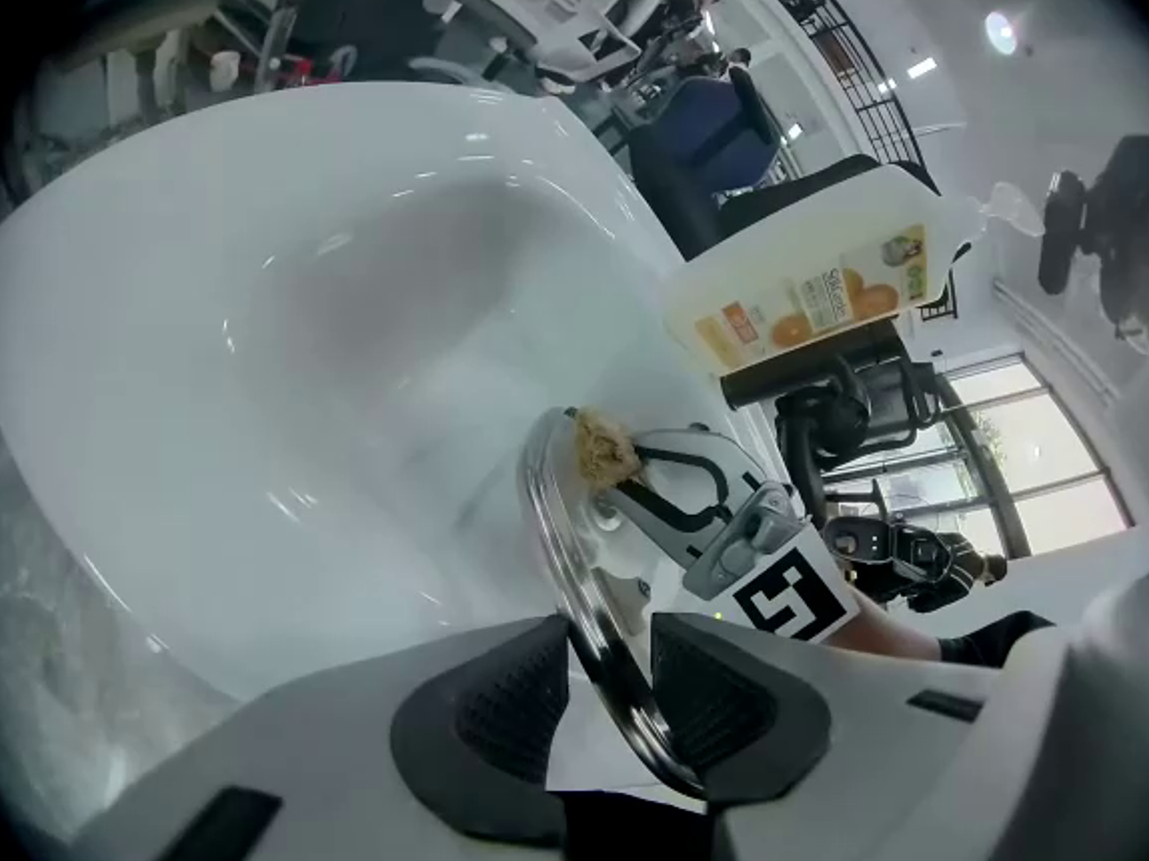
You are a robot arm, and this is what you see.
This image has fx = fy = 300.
What's the depth to the tan scrubber? In cm, please. Roughly is fine. Say it as you would aloud.

twenty-one centimetres

Width of the tan scrubber please. In cm, please. Roughly is fine. Say it as you would aloud.

four centimetres

From end to end, how long is the tan scrubber? In cm, please. Roughly is fine. Say it as you would aloud.

six centimetres

